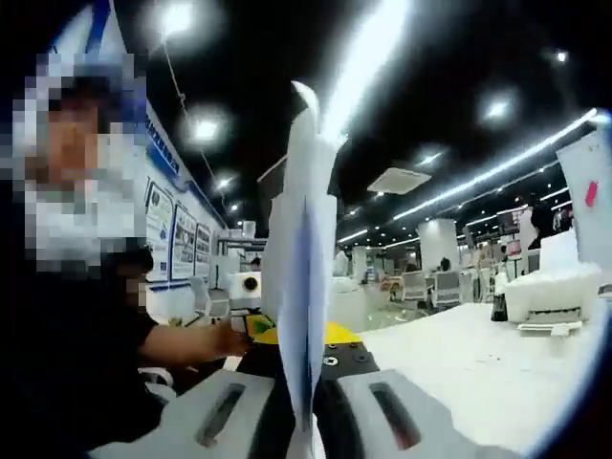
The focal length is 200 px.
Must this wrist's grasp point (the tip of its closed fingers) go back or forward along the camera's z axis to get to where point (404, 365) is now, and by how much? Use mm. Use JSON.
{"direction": "forward", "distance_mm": 245}

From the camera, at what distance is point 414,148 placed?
2694mm

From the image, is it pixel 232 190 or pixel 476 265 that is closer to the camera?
pixel 476 265

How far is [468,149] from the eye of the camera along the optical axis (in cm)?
239.5

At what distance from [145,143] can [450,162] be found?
4652 millimetres

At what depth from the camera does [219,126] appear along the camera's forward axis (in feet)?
7.617

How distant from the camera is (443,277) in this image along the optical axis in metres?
2.457

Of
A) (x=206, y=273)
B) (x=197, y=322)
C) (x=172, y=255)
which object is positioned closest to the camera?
(x=172, y=255)

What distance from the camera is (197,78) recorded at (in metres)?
1.494

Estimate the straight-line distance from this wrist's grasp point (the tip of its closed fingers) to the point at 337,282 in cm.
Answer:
215.9

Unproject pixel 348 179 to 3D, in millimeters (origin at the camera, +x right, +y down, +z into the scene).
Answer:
(810, -1033, 3741)

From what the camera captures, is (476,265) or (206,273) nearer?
(476,265)

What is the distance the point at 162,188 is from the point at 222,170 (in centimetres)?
141.9

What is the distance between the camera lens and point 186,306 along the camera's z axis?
265.6 centimetres

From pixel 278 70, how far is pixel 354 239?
171.14 inches

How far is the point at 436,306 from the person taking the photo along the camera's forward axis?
2451 mm

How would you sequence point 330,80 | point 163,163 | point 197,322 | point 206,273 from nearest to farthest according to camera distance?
point 330,80 → point 163,163 → point 197,322 → point 206,273

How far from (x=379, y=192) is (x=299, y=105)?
2583 millimetres

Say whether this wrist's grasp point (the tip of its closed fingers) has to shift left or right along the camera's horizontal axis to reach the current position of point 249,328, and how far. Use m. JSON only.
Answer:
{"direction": "left", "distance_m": 0.083}

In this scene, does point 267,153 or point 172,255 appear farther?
point 267,153

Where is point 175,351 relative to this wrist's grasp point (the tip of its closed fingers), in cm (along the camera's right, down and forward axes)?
(-26.6, 17.5, 15.0)

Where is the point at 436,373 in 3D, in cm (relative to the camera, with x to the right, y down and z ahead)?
(28.8, 31.2, 29.2)

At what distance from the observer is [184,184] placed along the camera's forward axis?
2751 mm

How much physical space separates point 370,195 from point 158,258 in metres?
4.178

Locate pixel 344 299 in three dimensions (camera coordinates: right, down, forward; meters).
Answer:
(0.400, 0.706, 2.008)

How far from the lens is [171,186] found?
2.353 meters

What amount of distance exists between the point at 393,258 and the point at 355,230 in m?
1.278
